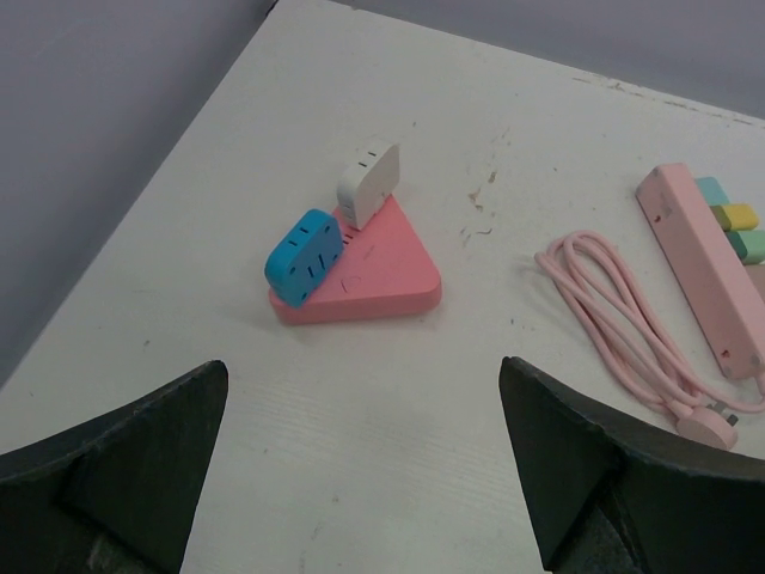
Identify which of the blue plug @ (308,250) and the pink triangular socket @ (386,275) is farther from the gripper's fingertips.
the pink triangular socket
Judging by the camera view, is the white plug @ (371,178) farther away than 0.1 m from the gripper's fingertips, straight-line? (yes/no)
yes
